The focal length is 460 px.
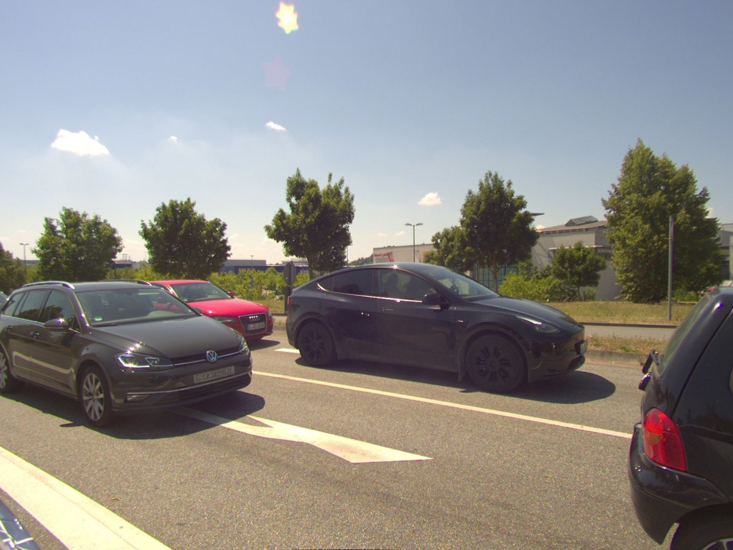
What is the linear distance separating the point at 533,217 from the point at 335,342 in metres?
25.4

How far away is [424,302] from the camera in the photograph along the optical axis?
6.21 metres

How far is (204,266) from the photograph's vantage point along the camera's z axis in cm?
3878

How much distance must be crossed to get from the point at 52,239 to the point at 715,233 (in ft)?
153

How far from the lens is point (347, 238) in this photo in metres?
29.5

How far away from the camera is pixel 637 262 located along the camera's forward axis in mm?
23578

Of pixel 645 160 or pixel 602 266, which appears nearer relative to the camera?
pixel 645 160

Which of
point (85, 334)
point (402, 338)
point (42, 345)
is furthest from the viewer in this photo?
point (402, 338)

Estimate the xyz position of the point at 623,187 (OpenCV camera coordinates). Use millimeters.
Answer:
(13569, -4482, 24735)

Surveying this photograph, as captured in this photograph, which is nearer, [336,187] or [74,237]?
[336,187]

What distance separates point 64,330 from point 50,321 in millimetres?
163

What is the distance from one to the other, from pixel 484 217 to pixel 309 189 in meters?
11.3

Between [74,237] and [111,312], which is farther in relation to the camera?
[74,237]

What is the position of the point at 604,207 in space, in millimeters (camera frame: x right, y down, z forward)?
(13190, -3631, 25882)

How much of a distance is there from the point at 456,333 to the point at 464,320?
22 cm

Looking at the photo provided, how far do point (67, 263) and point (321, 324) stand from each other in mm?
42035

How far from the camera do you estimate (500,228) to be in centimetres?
2901

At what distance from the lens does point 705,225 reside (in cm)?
2296

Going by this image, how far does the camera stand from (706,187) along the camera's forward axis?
75.6 feet

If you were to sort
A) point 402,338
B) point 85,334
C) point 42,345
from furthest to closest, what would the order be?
point 402,338
point 42,345
point 85,334

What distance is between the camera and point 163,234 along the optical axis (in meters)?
35.9

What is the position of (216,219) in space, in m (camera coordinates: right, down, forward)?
(-13.08, -4.66, 39.25)

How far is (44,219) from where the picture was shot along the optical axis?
39.7 m
